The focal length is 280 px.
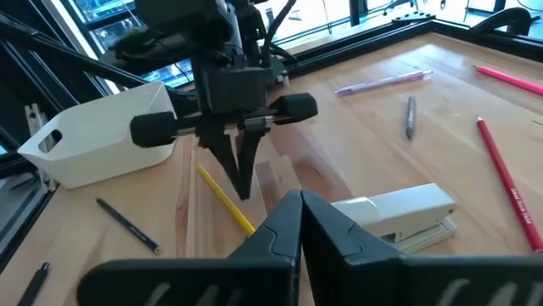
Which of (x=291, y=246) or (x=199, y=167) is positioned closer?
(x=291, y=246)

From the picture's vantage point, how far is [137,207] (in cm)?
34.6

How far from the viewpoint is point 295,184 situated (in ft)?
1.008

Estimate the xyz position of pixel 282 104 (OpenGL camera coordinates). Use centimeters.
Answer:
(0.6, 5.3, -29.7)

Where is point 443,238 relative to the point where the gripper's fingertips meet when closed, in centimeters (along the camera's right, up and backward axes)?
(12.0, -4.8, -10.5)

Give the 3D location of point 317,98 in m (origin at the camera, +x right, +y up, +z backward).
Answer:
(0.067, 0.091, -0.449)

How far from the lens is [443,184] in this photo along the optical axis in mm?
257

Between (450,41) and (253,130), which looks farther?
(450,41)

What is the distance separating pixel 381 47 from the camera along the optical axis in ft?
1.777

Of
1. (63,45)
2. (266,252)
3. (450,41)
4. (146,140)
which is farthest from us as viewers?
(450,41)

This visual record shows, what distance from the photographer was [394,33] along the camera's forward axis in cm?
53.8

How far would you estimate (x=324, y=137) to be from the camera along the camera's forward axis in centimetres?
36.2

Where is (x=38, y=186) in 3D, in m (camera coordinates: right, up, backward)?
(-0.389, -0.053, -0.445)

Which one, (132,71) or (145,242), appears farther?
(132,71)

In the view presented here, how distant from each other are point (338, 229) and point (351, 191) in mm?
217

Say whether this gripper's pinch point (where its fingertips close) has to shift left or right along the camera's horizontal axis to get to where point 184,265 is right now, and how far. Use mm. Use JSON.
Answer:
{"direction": "left", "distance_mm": 22}

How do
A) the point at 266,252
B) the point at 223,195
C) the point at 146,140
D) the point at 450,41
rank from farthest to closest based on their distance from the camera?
the point at 450,41
the point at 223,195
the point at 146,140
the point at 266,252

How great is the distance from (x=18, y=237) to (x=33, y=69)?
0.865ft

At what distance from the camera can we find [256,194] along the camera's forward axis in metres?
0.311

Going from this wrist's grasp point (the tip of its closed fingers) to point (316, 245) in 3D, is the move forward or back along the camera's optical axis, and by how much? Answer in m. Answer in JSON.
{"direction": "back", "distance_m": 0.030}

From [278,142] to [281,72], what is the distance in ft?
0.615

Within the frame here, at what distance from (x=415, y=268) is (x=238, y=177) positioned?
261 mm

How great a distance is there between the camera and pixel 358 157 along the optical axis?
0.316 metres

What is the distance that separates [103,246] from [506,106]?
1.612 ft

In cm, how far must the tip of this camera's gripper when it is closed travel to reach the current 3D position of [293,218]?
3.1

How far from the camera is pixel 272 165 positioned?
34.5 cm

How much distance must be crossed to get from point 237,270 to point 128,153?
408 millimetres
